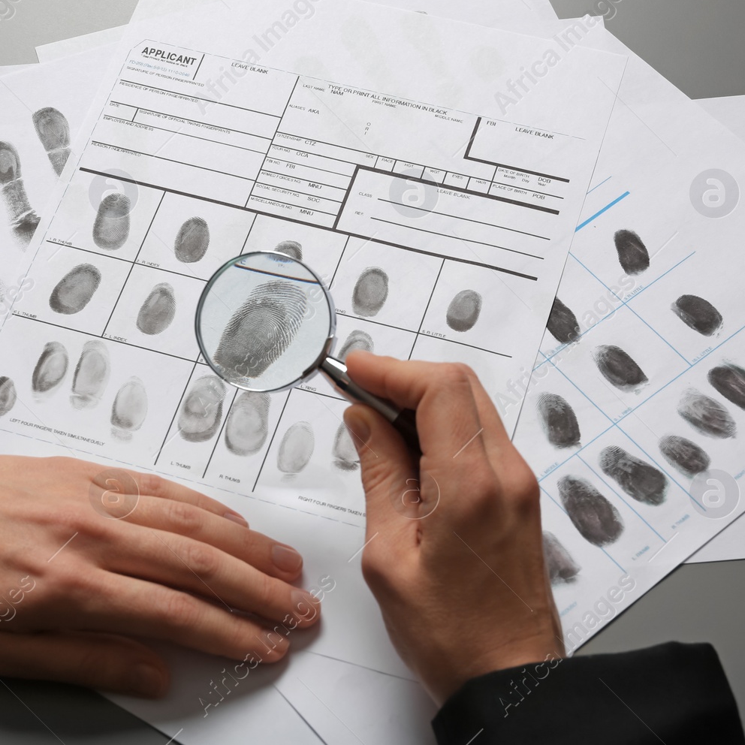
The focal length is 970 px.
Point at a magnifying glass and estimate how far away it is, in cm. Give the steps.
Location: (278, 332)
Edge pixels: (208, 282), (417, 438)
Apparent size = sqrt((417 - 208)^2 + (438 - 282)^2) = 261 px
True size: about 10.3 cm
Distance = focal length * true size / apparent size = 970 * 10.3 / 261 = 38.3 cm
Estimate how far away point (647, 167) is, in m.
0.45
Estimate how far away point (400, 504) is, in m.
0.37
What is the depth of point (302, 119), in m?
0.47
